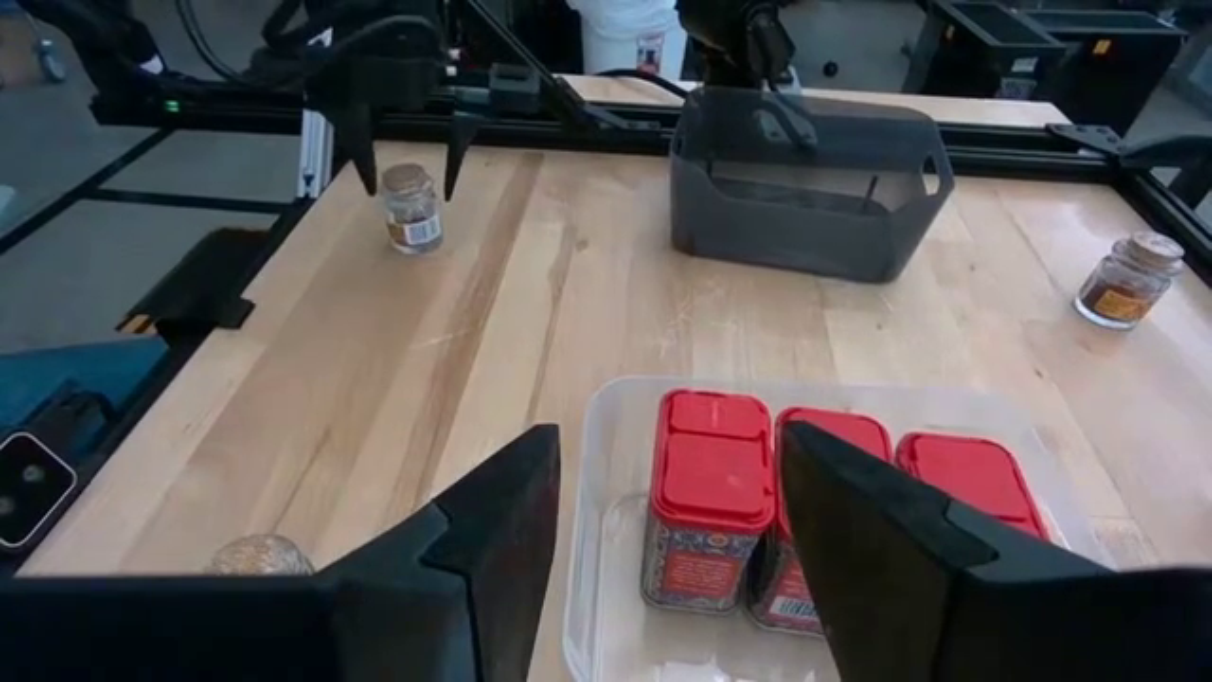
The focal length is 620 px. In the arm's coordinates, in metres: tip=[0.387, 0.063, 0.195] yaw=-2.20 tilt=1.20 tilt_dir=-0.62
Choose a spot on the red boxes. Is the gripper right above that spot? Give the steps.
Red boxes: pixel (718, 465)
Spot straight below the gripper: below the picture
Gap right in the picture: about 0.032 m
Gap up in the picture: about 0.080 m
Picture right, in the arm's axes = (cos(yaw), sin(yaw)) = (cos(-2.20), sin(-2.20)) = (-0.589, -0.808)
Picture up, in the arm's axes = (-sin(yaw), cos(yaw)) = (0.808, -0.589)
Move = gap right * picture right + gap up * picture up = 0.032 * (-0.589, -0.808) + 0.080 * (0.808, -0.589) = (0.046, -0.073) m
Target = tip + move = (0.387, 0.063) + (0.046, -0.073) = (0.433, -0.010) m
Length of the move = sqrt(0.046^2 + (-0.073)^2) = 0.086 m
Lined up (within 0.02 m)? 0.086 >= 0.02, so no
